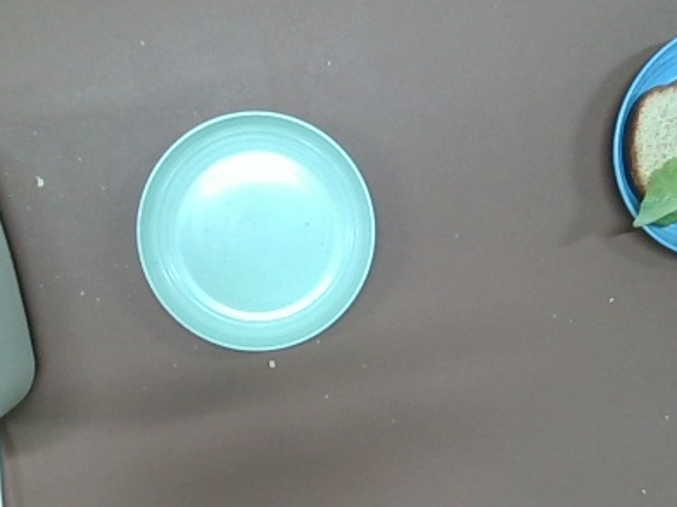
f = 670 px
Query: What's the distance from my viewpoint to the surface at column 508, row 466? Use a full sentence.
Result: The z-distance from the camera to the surface at column 508, row 466 is 24.7 in.
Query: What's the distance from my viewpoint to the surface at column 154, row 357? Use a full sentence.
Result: The z-distance from the camera to the surface at column 154, row 357 is 22.8 in.
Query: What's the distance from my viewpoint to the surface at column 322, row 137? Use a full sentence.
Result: The z-distance from the camera to the surface at column 322, row 137 is 22.1 in.
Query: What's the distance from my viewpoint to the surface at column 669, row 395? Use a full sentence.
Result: The z-distance from the camera to the surface at column 669, row 395 is 25.2 in.
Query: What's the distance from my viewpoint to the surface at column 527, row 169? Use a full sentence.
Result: The z-distance from the camera to the surface at column 527, row 169 is 24.0 in.
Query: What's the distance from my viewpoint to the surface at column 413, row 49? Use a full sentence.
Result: The z-distance from the camera to the surface at column 413, row 49 is 23.2 in.
